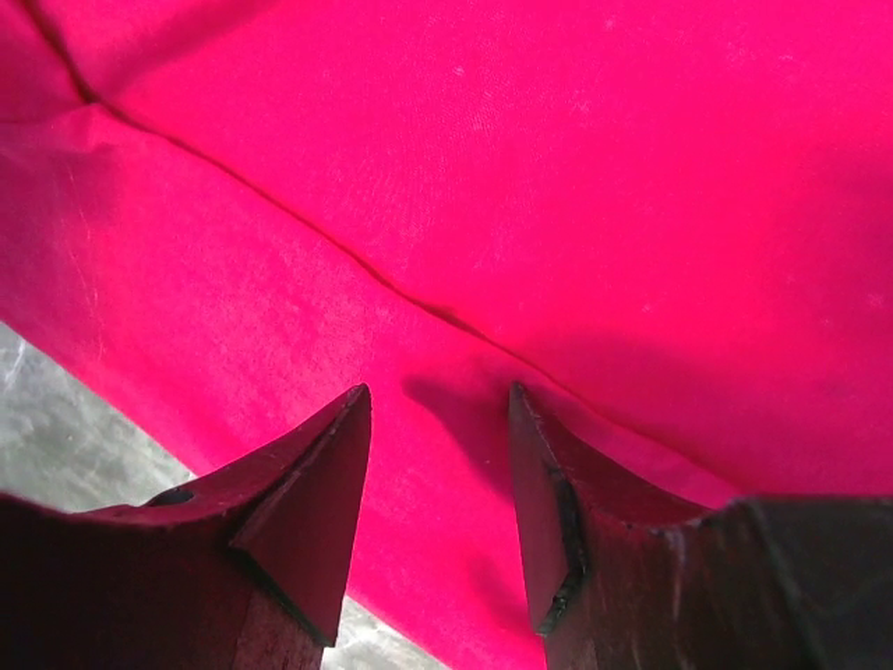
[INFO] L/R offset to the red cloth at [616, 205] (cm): 4 right
